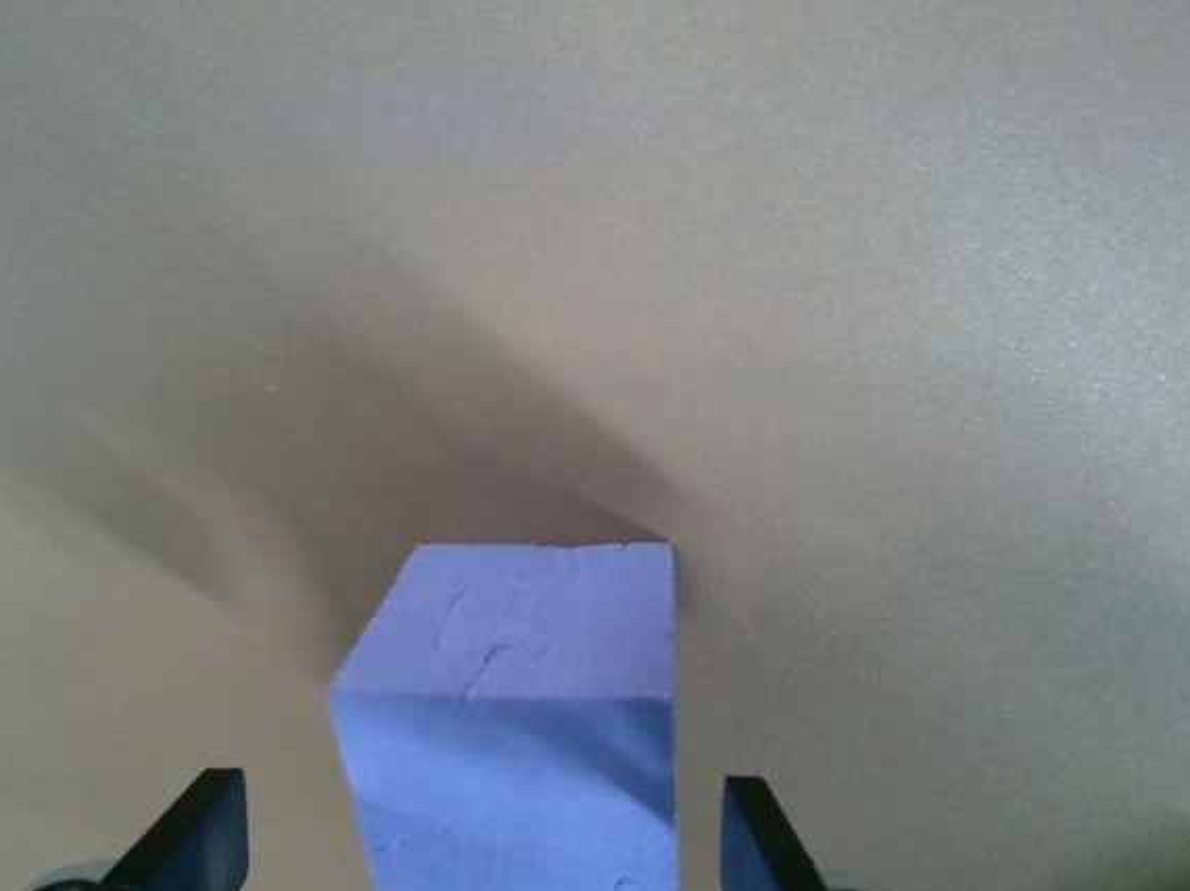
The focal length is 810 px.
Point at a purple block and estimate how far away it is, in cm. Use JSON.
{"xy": [504, 689], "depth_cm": 13.9}
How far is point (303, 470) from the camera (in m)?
0.192
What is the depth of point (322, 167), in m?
0.164
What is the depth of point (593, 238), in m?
0.161
